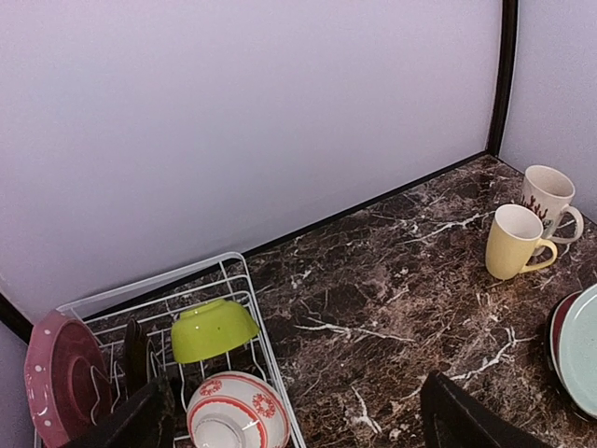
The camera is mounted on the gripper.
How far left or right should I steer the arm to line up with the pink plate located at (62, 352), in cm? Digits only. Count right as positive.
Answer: -24.4
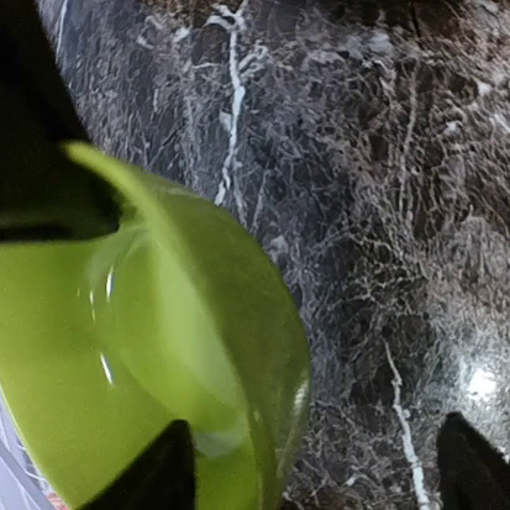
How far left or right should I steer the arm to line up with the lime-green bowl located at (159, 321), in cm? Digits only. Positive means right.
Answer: -4.9
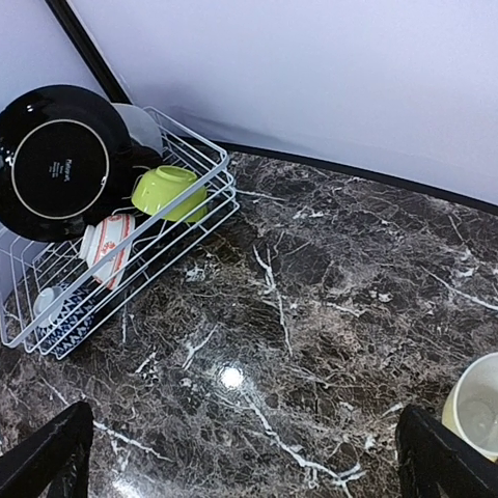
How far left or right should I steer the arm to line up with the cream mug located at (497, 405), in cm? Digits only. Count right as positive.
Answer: 23.3
